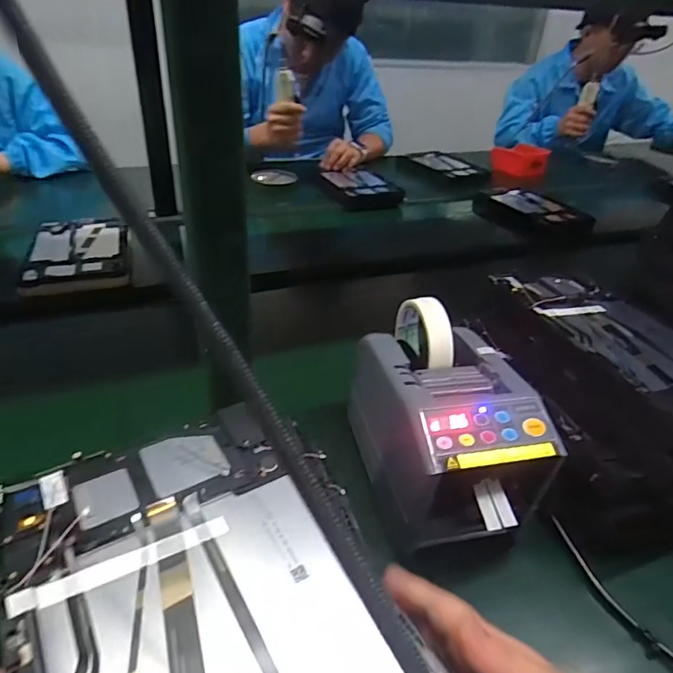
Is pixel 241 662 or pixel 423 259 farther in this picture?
pixel 423 259

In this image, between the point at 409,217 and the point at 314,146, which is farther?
the point at 314,146

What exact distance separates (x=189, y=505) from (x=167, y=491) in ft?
0.052

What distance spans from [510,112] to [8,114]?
59.60 inches

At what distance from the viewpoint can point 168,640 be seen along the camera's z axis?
0.207 m

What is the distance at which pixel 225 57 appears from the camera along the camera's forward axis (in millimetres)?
314

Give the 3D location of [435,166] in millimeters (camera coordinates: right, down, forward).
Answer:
(283, -488, 1432)

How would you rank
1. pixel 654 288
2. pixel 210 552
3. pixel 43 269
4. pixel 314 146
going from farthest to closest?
pixel 314 146 > pixel 43 269 > pixel 654 288 > pixel 210 552

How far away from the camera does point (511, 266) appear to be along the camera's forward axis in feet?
4.149

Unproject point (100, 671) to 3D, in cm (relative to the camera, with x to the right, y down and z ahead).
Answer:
(-9.3, 13.2, 19.7)

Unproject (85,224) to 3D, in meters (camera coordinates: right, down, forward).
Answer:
(-0.466, -0.208, 0.926)

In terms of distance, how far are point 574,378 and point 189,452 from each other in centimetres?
34.0

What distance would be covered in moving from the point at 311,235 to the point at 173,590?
1337 mm

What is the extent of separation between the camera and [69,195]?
4.142 ft

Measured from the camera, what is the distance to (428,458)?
34.0 centimetres

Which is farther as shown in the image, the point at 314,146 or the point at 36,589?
the point at 314,146

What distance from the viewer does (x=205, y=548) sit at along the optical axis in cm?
24.4

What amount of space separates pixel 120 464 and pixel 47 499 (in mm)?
39

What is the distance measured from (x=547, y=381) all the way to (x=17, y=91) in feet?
4.449

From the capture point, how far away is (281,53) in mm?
1329

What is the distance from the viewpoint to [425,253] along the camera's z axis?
1.417m

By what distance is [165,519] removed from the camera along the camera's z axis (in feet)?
0.832

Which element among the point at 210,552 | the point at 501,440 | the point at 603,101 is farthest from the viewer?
the point at 603,101
